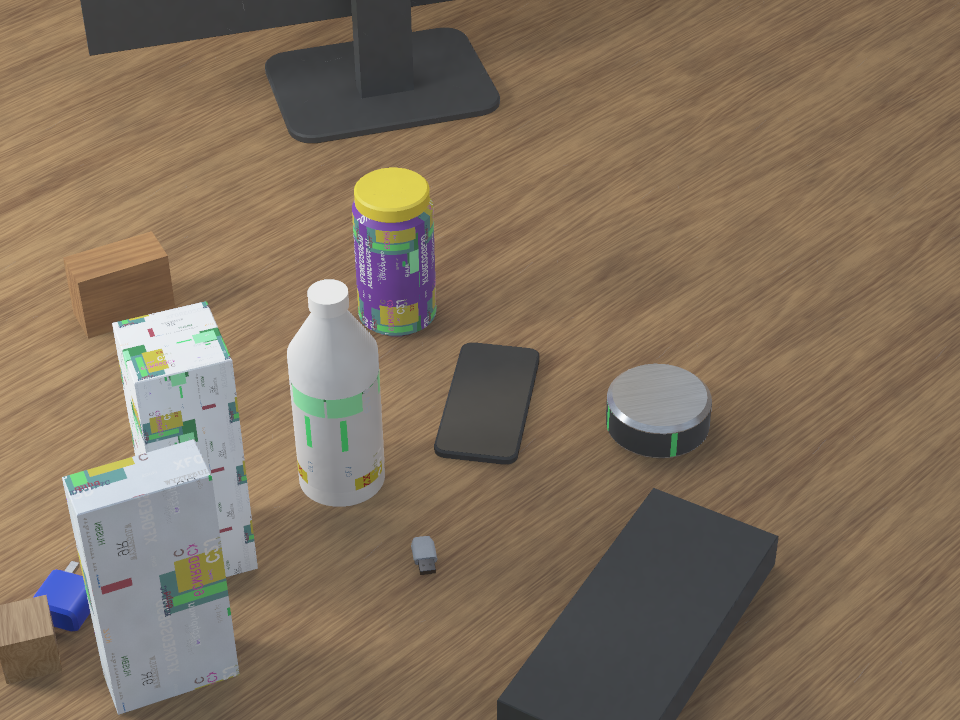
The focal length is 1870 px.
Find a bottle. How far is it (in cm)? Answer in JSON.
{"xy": [336, 401], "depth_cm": 139.5}
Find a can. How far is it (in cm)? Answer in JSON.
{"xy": [658, 410], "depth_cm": 149.7}
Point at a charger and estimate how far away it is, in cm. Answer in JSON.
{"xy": [66, 597], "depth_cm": 136.4}
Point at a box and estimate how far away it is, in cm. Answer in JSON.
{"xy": [190, 405], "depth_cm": 129.3}
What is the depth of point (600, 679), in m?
1.29
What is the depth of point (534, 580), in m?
1.40
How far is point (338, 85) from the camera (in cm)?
192.2
